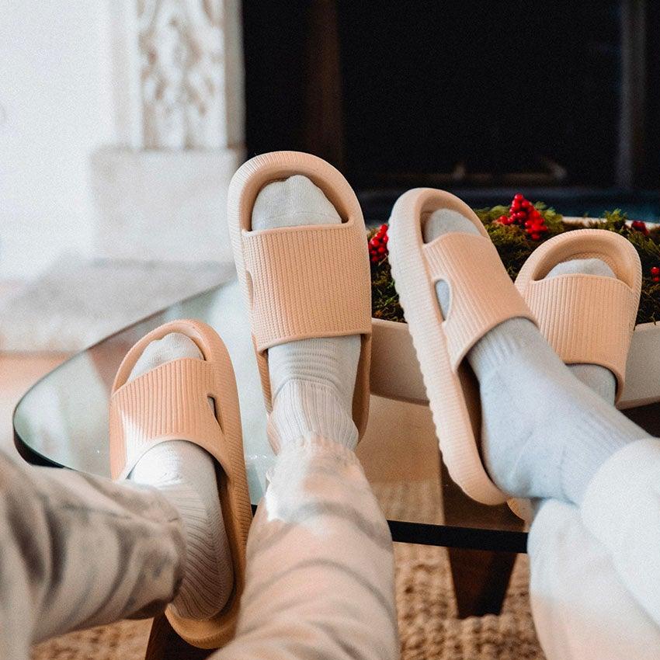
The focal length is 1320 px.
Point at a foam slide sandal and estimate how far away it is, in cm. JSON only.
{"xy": [198, 425], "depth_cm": 105.4}
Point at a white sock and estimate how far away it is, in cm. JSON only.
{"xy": [535, 405], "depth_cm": 100.5}
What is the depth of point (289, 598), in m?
0.80
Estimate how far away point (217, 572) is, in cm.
96.4
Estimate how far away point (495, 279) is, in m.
1.10
